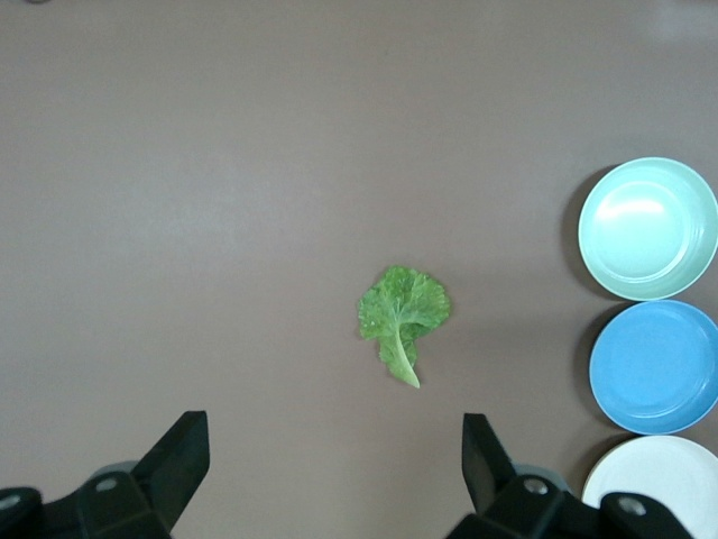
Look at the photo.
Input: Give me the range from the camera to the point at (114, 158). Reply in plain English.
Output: Close to 61.6 cm.
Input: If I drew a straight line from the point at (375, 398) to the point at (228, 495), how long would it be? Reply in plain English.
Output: The distance is about 27.2 cm.
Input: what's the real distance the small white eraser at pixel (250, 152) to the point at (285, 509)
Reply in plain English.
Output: I don't see a small white eraser.
